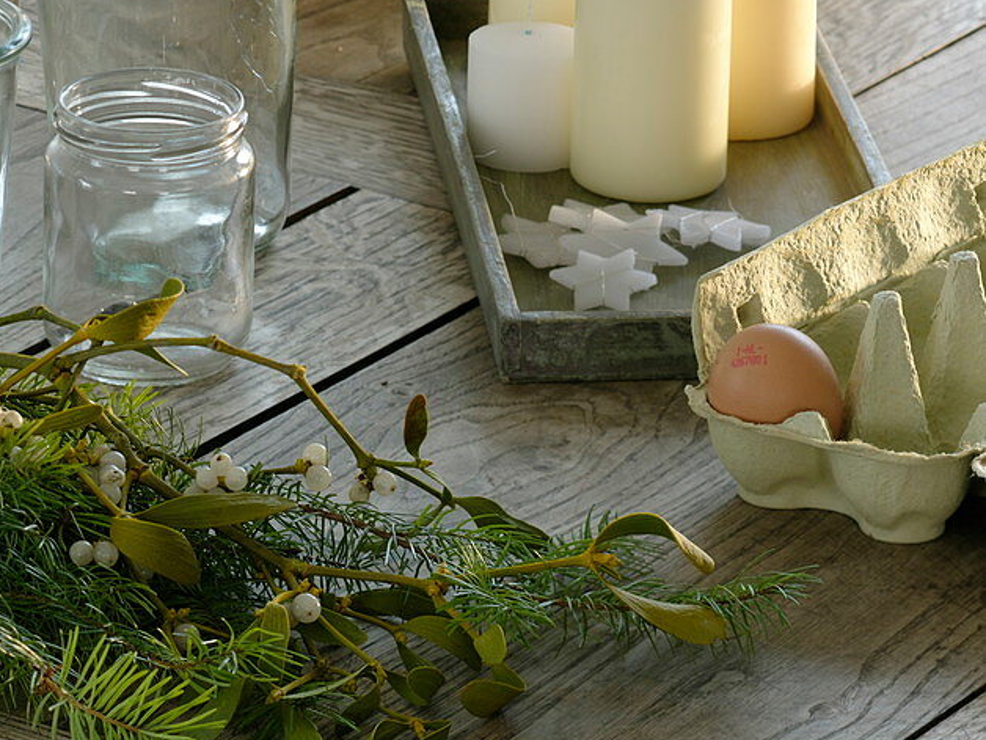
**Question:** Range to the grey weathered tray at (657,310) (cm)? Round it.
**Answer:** From the lens, the grey weathered tray at (657,310) is about 116 cm away.

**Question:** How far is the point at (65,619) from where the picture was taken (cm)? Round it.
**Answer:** By my estimate, the point at (65,619) is 98 cm from the camera.

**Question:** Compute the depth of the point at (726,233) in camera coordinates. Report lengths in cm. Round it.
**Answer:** The point at (726,233) sits 121 cm from the camera.

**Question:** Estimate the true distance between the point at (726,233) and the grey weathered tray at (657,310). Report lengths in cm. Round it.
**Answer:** The real-world distance between the point at (726,233) and the grey weathered tray at (657,310) is approximately 6 cm.

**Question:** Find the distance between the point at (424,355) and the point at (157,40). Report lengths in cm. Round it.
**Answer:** The estimated distance from the point at (157,40) to the point at (424,355) is 16 cm.

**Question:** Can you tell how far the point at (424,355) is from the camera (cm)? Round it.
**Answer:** The depth of the point at (424,355) is 117 cm.

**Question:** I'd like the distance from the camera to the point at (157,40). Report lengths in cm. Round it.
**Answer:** The depth of the point at (157,40) is 122 cm.

